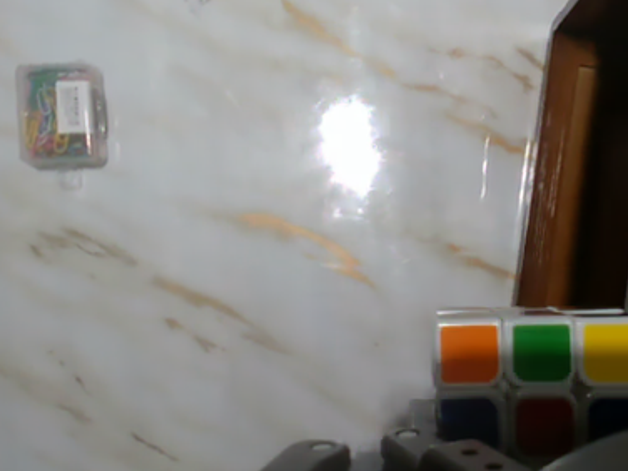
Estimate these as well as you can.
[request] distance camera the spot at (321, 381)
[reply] about 54.8 centimeters
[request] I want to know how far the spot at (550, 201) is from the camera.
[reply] about 51.8 centimeters
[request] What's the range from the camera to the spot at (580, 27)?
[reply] about 49.9 centimeters
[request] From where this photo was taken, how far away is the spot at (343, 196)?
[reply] about 54.7 centimeters
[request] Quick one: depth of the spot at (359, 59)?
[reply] about 54.6 centimeters
